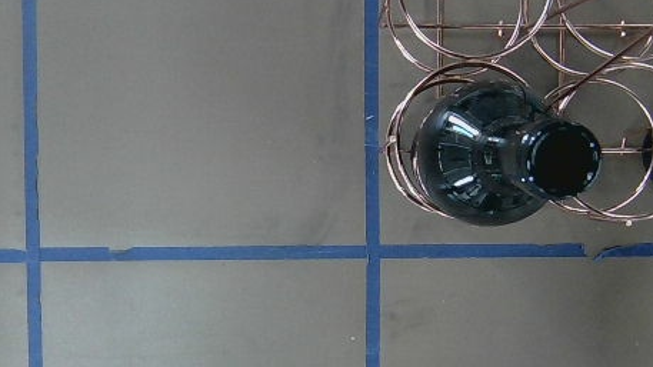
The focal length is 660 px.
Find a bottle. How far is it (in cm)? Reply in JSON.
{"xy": [495, 154], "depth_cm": 27.6}
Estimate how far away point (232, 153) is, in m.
0.474
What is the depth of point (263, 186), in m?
0.476
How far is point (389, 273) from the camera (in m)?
0.480
